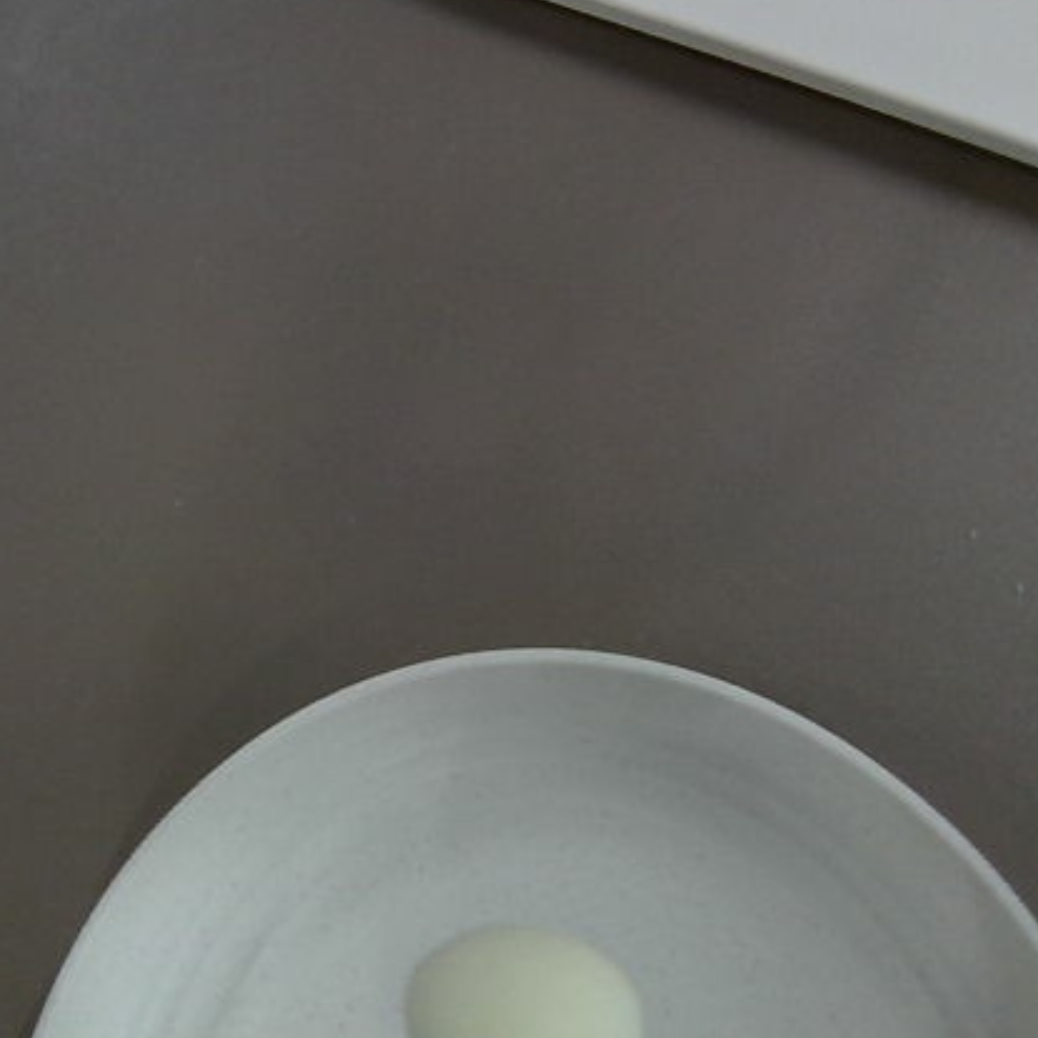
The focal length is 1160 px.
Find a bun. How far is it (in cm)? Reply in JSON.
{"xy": [521, 1016], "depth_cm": 21.4}
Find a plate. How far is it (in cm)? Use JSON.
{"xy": [791, 856], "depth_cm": 21.9}
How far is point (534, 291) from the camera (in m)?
0.282
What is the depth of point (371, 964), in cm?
22.4
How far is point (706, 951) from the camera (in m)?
0.217
